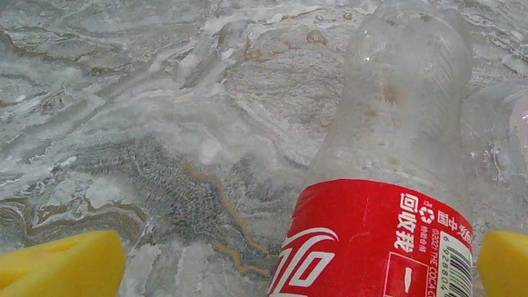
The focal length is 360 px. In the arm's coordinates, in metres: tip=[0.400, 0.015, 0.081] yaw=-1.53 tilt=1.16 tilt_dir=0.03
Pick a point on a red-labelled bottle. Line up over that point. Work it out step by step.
Red-labelled bottle: at (374, 258)
Where the gripper would land: (300, 256)
Error right in the image ≈ 0.019 m
Error up in the image ≈ -0.003 m
Image right, in the arm's axes = (cos(yaw), sin(yaw)) = (cos(-1.53), sin(-1.53)) = (0.041, -0.999)
Image up, in the arm's axes = (-sin(yaw), cos(yaw)) = (0.999, 0.041)
Move = error right * image right + error up * image up = 0.019 * (0.041, -0.999) + (-0.003) * (0.999, 0.041) = (-0.002, -0.019) m
Target = tip + move = (0.400, 0.015) + (-0.002, -0.019) = (0.398, -0.004) m
Length of the move = sqrt((-0.002)^2 + (-0.019)^2) = 0.019 m
Already lined up (within 0.02 m)? 0.019 < 0.02, so yes
